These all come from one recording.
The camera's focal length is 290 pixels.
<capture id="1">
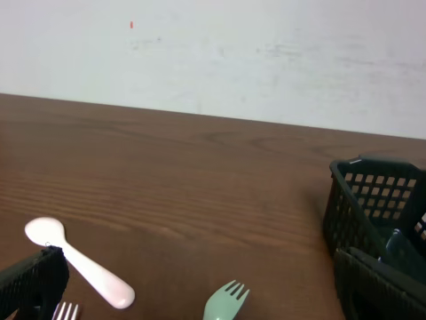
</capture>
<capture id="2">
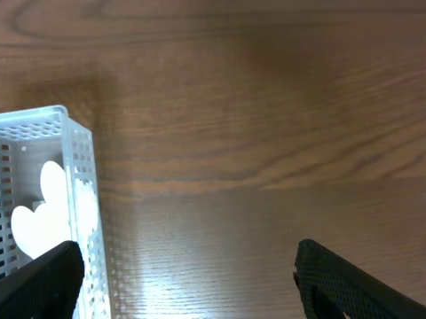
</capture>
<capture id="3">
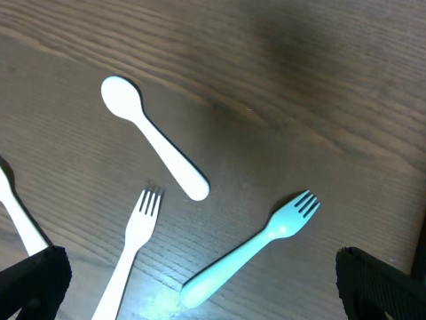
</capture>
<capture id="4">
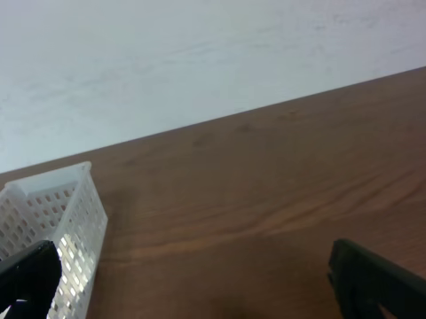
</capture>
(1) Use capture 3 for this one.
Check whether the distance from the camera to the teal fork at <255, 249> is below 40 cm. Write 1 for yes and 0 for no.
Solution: 1
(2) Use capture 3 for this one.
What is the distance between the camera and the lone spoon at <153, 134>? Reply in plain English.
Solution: Depth: 28.9 cm.
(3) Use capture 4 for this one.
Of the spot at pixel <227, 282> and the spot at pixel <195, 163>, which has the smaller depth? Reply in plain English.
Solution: The spot at pixel <227, 282>.
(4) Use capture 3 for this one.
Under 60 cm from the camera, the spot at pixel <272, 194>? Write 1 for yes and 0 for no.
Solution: 1
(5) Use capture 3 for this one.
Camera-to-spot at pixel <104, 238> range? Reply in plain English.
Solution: Roughly 27.8 cm.
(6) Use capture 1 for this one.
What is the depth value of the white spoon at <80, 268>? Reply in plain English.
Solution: That's 27.1 cm.
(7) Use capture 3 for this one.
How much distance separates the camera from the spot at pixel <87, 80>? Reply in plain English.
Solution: Maybe 29.9 cm.
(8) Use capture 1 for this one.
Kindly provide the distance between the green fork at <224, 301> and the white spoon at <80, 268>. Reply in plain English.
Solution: That's roughly 14.0 cm.
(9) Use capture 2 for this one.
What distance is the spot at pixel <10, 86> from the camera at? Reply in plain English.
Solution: The spot at pixel <10, 86> sits about 34.5 cm away.
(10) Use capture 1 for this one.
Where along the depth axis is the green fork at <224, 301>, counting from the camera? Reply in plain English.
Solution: About 25.1 cm from the camera.
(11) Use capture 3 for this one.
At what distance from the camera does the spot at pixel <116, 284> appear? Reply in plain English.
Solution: Its depth is about 27.1 cm.
